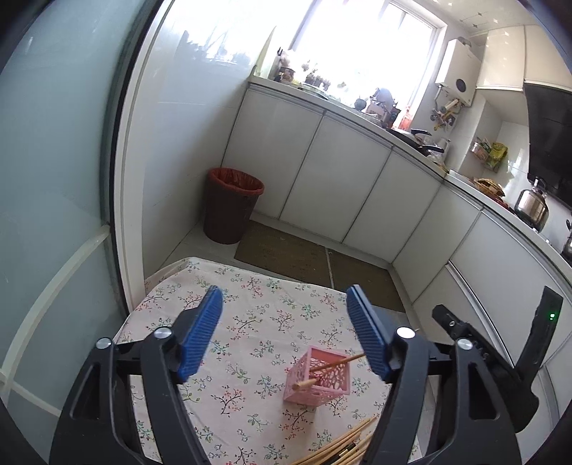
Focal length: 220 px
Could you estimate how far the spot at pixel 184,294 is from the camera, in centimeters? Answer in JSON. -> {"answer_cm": 42.2}
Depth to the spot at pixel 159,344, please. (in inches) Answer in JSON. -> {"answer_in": 2.7}
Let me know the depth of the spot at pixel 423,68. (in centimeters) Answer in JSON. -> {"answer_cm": 117.6}
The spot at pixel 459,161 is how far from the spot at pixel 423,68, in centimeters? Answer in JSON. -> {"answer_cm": 85.2}
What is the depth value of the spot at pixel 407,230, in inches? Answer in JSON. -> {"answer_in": 48.4}
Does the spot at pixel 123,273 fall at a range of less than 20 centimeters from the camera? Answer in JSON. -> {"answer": false}
